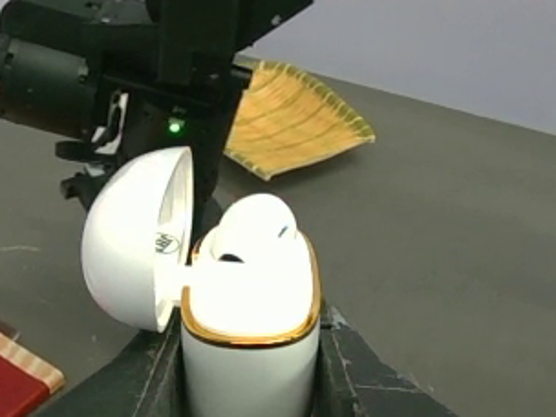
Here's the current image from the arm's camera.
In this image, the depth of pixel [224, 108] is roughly 35.0 centimeters.
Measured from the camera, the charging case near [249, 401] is 10.9 centimeters away.
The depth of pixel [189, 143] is 35.2 centimeters.
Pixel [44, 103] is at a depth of 33.9 centimeters.
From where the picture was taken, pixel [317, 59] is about 93.0 centimeters away.
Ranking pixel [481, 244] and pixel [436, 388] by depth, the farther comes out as pixel [481, 244].
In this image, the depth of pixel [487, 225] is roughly 61.3 centimeters.
